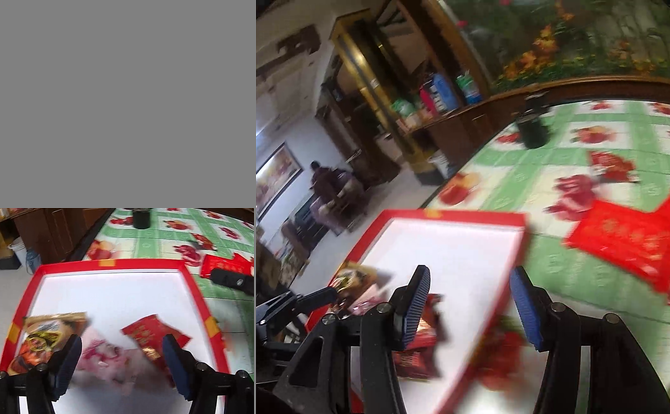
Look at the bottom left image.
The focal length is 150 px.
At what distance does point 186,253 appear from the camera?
12.05 inches

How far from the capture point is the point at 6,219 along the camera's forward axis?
38.31 inches

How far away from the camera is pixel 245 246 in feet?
1.115

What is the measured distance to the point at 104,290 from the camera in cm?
23.2

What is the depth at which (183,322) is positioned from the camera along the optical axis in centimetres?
19.8

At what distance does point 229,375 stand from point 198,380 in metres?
0.022

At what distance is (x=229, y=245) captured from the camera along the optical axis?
33.7cm

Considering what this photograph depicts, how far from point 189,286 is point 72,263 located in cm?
19.8

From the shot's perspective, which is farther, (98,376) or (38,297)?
(38,297)

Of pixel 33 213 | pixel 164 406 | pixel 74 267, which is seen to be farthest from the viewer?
pixel 33 213

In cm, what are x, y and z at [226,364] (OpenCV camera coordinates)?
(11.2, 6.4, 13.7)

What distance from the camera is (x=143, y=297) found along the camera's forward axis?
0.224 meters

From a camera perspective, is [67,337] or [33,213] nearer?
[67,337]

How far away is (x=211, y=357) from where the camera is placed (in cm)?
16.2

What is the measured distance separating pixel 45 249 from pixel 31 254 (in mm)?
160

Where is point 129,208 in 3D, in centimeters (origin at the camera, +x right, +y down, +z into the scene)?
(1.6, -41.8, 52.3)

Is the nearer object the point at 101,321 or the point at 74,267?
the point at 101,321

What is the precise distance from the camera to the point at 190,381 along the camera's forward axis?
0.228ft

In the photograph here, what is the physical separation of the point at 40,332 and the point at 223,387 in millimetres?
164

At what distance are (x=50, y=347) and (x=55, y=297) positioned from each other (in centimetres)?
11.5

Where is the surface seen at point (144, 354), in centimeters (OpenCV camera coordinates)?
(2.0, 5.0, 17.0)

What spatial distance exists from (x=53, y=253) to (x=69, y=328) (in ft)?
4.832

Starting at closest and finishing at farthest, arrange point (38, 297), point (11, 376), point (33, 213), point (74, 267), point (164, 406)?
point (11, 376)
point (164, 406)
point (38, 297)
point (74, 267)
point (33, 213)
